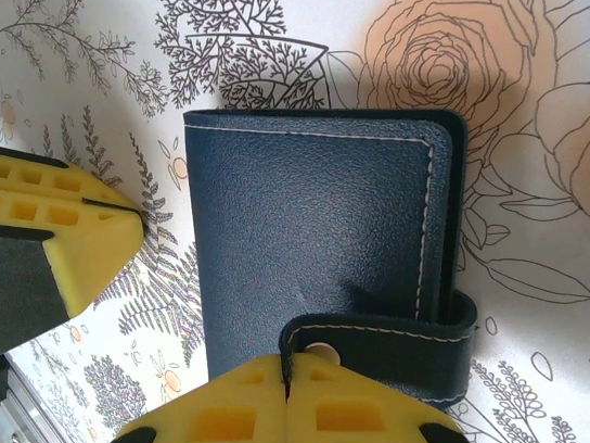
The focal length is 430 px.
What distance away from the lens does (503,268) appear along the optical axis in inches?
3.79

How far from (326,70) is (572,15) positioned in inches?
2.02

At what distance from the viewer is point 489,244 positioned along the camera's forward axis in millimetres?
97

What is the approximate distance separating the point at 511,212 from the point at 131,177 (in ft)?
0.434

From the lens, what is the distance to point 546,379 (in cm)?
9.8

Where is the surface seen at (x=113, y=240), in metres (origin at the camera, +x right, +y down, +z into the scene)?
(-0.066, 0.007, 0.151)

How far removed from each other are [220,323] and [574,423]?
9.4 centimetres

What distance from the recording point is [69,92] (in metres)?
0.171

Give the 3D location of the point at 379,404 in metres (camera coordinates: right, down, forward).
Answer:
(0.014, 0.030, 0.070)

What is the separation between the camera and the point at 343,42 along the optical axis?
4.01 inches

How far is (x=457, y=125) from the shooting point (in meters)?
0.082

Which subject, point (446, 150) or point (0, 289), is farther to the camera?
point (0, 289)

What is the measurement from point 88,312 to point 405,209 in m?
0.190

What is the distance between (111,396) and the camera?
0.750 ft

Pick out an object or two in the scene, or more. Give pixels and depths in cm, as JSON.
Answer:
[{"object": "navy card holder", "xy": [310, 237], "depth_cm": 10.1}]

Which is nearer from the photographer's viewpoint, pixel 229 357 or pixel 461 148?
pixel 461 148

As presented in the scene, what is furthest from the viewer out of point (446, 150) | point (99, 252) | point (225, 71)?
point (99, 252)

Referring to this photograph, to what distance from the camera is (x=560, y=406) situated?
0.322 feet
